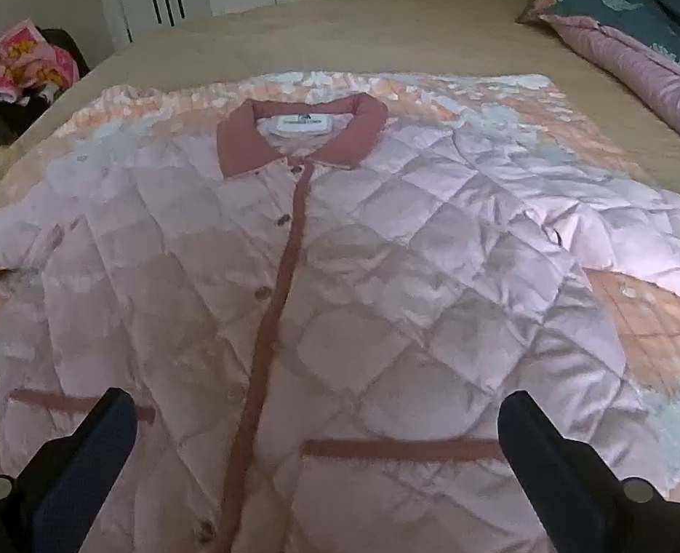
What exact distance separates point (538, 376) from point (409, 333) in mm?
100

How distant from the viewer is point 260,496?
23.9 centimetres

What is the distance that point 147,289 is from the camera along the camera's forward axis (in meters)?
0.38

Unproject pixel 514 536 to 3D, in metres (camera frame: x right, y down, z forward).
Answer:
(0.097, 0.142, 0.202)

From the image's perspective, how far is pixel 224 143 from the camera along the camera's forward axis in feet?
1.82

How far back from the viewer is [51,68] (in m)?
1.71

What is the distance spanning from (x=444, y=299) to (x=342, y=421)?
130mm

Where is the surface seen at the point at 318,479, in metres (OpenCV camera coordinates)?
(-0.012, 0.120, 0.245)

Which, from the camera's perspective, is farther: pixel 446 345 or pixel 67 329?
pixel 67 329

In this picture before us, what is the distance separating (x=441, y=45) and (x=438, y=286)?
2.723ft

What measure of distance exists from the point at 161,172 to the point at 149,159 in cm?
4.8

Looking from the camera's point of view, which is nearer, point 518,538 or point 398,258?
point 518,538

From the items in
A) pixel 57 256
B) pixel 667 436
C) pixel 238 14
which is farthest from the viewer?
pixel 238 14

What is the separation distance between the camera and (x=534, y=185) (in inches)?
16.57

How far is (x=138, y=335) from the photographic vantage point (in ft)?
1.11

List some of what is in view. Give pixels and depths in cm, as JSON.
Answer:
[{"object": "bed", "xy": [322, 26], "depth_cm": 114.9}]

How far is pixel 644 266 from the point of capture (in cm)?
33.6

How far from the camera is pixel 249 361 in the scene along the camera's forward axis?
31.7 centimetres
